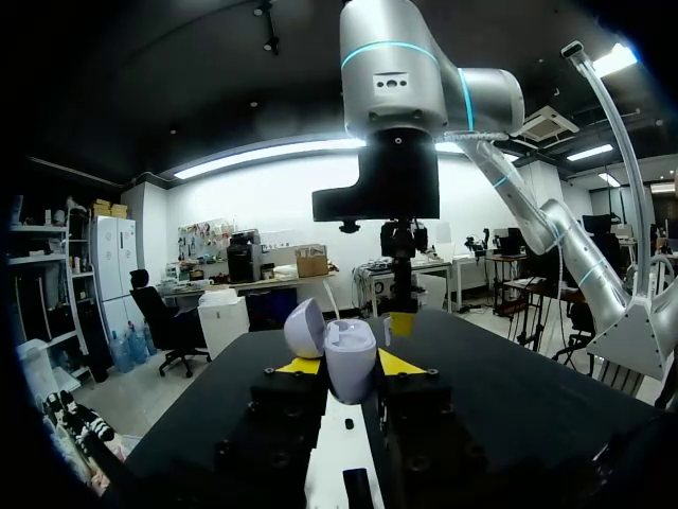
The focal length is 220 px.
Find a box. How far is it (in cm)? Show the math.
Location: (311, 257)
Endpoints: (310, 245), (314, 276)
Size in pixels = sqrt((314 - 310)**2 + (276 - 245)**2) = 31 px
True size ~ 34.3 cm
Distance = focal length * true size / size in pixels = 220 * 34.3 / 31 = 243.4 cm
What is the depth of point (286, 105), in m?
2.453
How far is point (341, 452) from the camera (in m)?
0.191
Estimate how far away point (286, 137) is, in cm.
256.3
